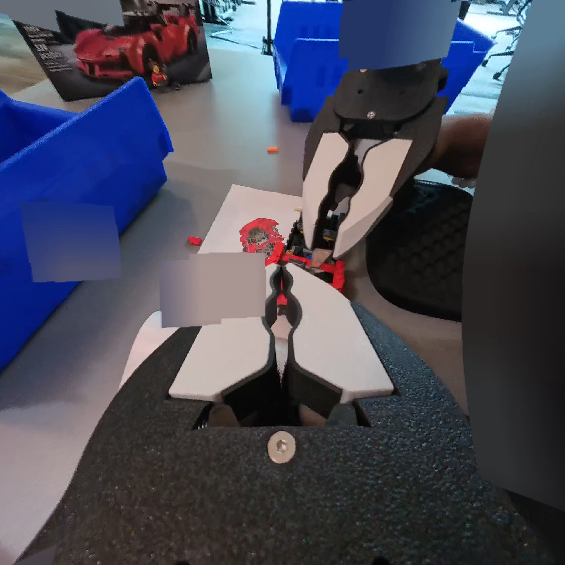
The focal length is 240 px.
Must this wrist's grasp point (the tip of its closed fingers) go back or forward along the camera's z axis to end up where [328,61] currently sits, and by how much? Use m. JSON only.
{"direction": "forward", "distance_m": 0.175}

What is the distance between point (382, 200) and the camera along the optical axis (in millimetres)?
163

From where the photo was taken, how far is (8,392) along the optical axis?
0.544ft

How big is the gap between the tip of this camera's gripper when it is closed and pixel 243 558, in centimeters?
11.9

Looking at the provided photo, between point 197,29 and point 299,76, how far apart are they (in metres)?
0.240

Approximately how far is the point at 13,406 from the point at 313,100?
47.7cm

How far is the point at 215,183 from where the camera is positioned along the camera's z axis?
11.84 inches

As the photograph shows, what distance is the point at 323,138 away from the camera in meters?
0.188

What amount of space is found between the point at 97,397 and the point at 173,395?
15.2 cm

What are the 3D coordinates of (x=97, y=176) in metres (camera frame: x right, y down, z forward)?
(-0.153, -0.088, 0.196)

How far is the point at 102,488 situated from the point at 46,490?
0.523 ft

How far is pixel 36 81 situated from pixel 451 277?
3.369m

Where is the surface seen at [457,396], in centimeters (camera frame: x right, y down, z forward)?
(13.0, 8.5, 17.6)

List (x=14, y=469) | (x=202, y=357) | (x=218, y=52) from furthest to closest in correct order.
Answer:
(x=218, y=52) > (x=14, y=469) > (x=202, y=357)

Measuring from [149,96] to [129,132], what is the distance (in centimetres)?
4.0

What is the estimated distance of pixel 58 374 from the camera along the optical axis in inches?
6.83

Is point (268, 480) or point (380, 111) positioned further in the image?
point (380, 111)

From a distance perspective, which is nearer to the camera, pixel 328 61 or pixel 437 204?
pixel 437 204

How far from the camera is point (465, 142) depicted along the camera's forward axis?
0.213m

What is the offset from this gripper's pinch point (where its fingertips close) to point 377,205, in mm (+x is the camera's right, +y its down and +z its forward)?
(66, -44, 20)

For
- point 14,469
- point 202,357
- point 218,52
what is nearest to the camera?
point 202,357

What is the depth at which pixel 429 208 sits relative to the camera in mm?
260

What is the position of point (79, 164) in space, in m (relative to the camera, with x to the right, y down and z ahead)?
(-0.153, -0.088, 0.178)

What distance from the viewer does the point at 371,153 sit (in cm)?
17.1

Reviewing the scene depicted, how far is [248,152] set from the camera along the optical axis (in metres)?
0.342

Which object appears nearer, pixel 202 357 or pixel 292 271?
pixel 202 357

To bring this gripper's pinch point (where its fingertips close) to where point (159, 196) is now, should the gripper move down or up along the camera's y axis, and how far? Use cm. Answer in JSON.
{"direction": "up", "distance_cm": 9.4}
